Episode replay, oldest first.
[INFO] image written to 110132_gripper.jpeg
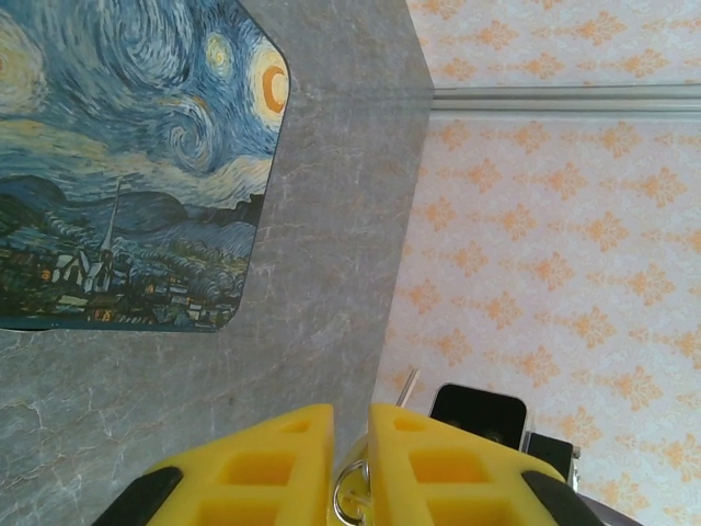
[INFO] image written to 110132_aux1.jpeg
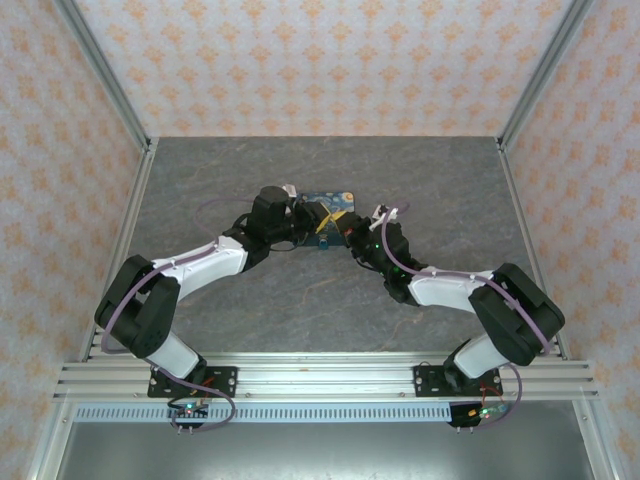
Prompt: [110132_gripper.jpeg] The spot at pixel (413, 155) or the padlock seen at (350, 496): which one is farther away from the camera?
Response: spot at pixel (413, 155)

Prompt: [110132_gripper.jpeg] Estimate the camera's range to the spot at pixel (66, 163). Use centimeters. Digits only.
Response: 11.5

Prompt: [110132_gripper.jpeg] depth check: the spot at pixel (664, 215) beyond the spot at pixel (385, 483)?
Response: yep

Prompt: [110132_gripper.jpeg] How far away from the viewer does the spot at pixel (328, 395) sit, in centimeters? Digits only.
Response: 49.3

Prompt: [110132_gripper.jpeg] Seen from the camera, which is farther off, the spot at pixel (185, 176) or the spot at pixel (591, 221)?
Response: spot at pixel (591, 221)

